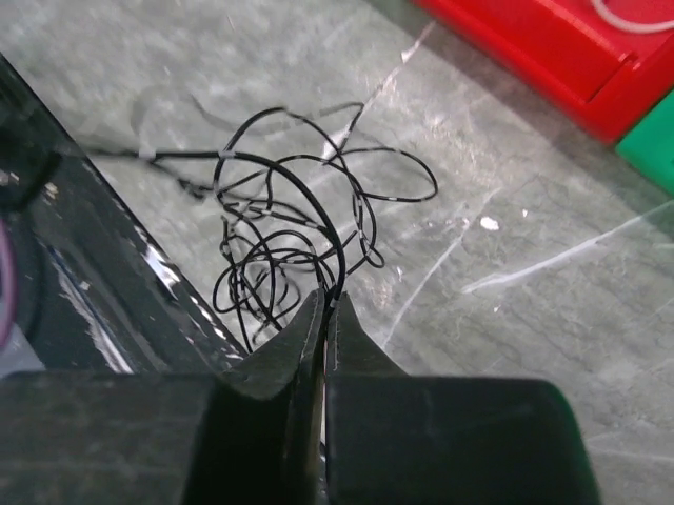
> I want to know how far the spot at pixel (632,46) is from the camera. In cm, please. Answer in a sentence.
From the viewpoint of this photo, the spot at pixel (632,46) is 13.0 cm away.
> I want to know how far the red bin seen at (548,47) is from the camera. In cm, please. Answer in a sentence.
From the viewpoint of this photo, the red bin seen at (548,47) is 14.6 cm away.
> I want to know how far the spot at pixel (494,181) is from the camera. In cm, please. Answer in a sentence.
From the viewpoint of this photo, the spot at pixel (494,181) is 18.6 cm away.
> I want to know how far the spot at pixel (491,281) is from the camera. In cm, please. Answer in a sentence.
From the viewpoint of this photo, the spot at pixel (491,281) is 18.4 cm away.
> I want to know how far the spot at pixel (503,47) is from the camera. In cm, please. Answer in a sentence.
From the viewpoint of this photo, the spot at pixel (503,47) is 15.7 cm away.
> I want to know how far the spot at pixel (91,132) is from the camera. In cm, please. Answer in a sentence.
From the viewpoint of this photo, the spot at pixel (91,132) is 27.8 cm away.
